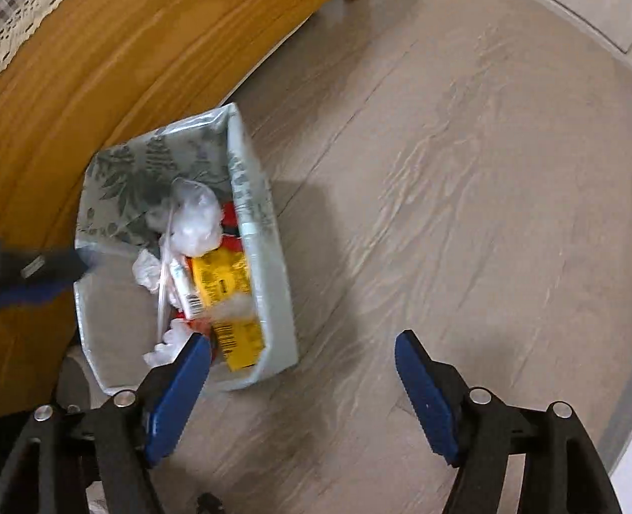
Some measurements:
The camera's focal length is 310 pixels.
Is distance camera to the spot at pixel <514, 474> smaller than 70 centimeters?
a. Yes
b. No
a
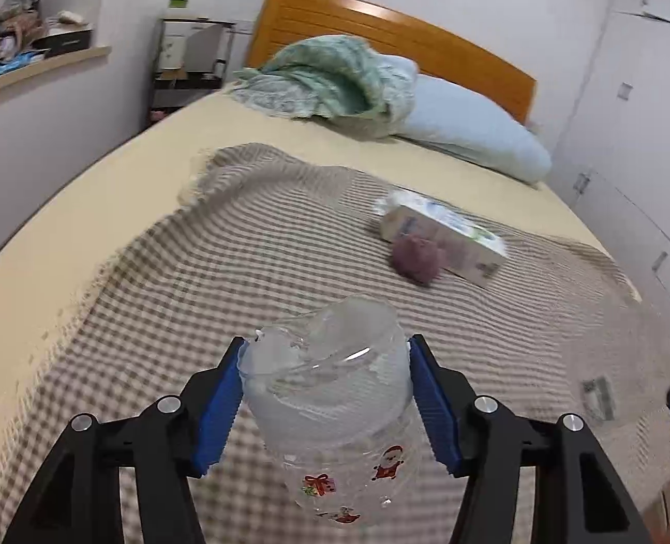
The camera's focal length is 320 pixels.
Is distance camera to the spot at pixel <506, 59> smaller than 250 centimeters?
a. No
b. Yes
b
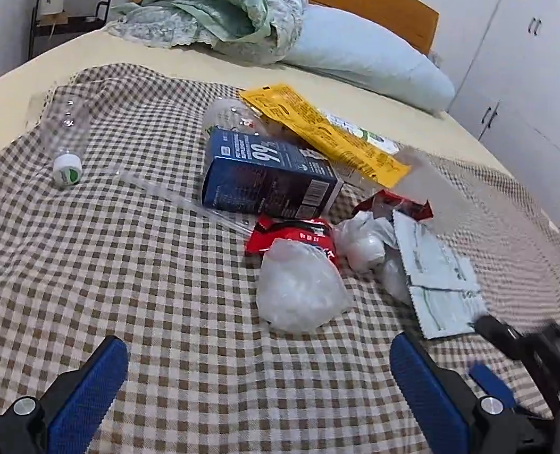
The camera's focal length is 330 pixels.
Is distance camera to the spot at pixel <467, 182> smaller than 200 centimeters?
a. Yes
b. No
a
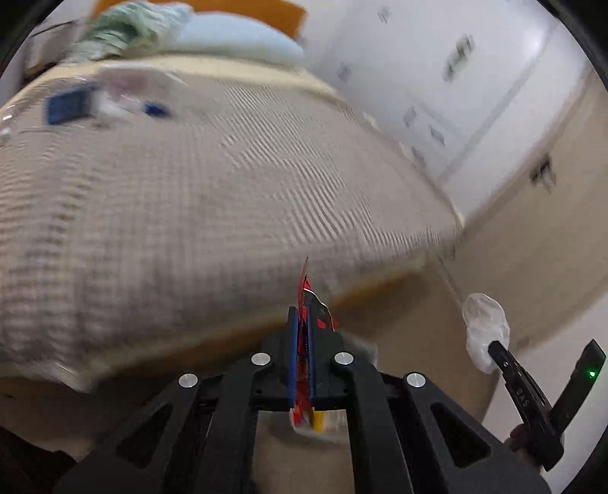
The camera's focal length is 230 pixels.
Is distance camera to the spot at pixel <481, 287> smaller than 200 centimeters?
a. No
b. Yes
b
